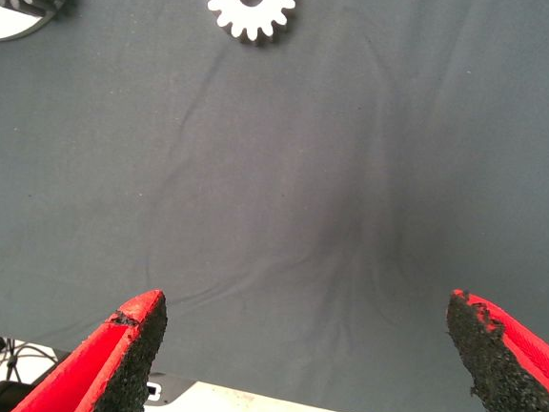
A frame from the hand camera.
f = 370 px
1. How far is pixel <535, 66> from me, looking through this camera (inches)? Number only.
9.3
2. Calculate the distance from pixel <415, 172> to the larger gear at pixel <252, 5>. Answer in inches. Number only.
6.0
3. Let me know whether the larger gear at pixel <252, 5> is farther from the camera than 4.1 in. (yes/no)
yes
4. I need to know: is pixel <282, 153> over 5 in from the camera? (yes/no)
yes
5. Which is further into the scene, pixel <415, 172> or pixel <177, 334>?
pixel <177, 334>
